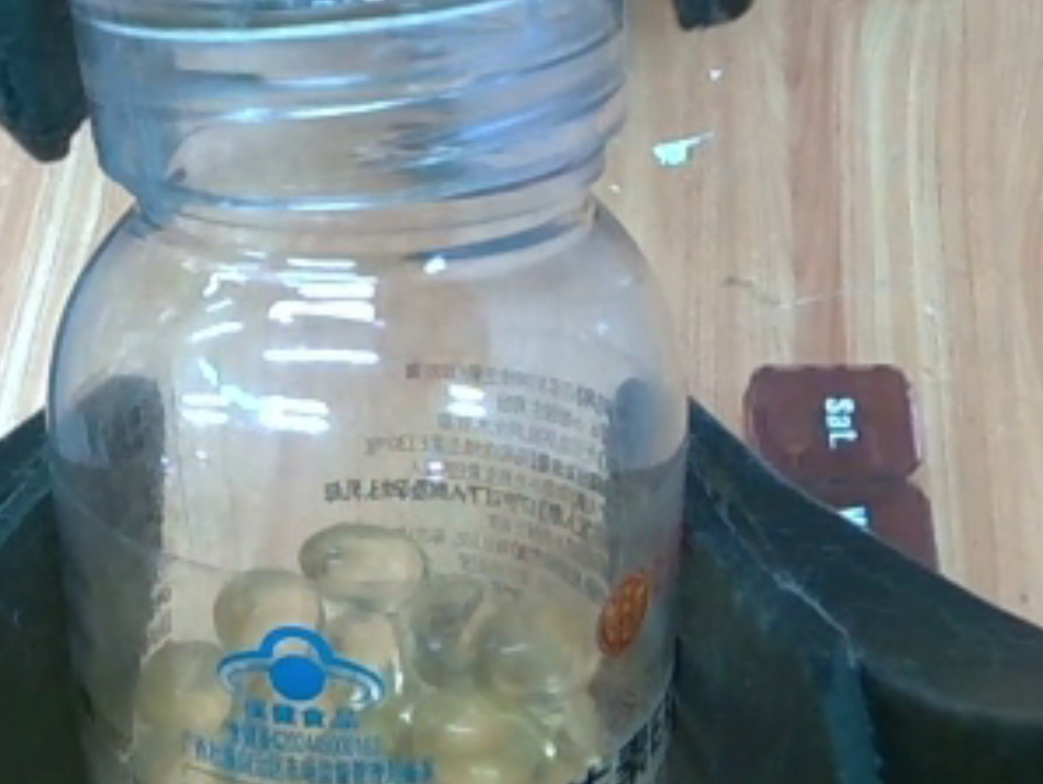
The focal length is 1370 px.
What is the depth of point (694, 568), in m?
0.103
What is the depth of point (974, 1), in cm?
40.5
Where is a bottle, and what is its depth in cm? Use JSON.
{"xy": [372, 404], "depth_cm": 8.8}
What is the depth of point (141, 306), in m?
0.095
